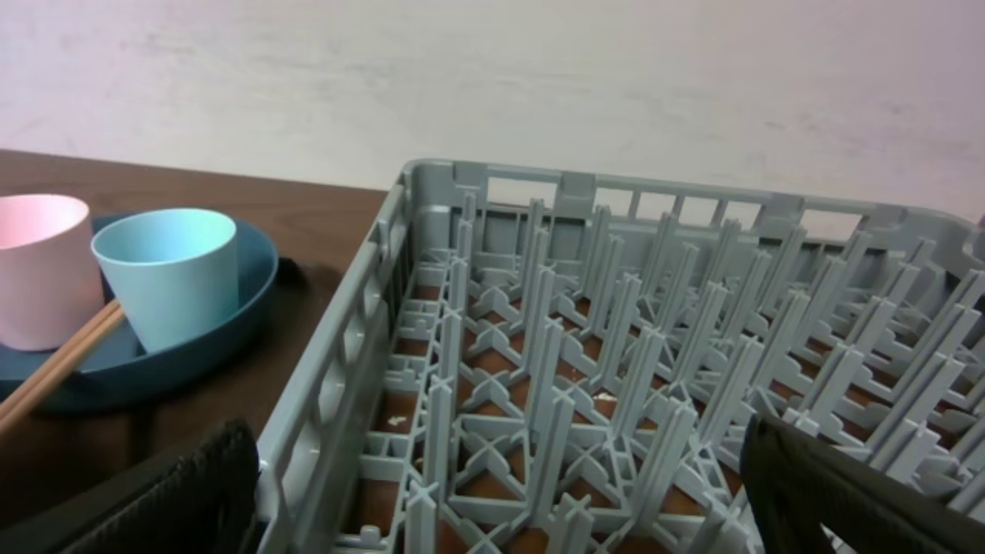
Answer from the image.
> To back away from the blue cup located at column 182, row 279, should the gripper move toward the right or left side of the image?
right
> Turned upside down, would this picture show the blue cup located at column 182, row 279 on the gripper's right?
yes
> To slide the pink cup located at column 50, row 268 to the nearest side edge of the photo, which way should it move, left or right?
left
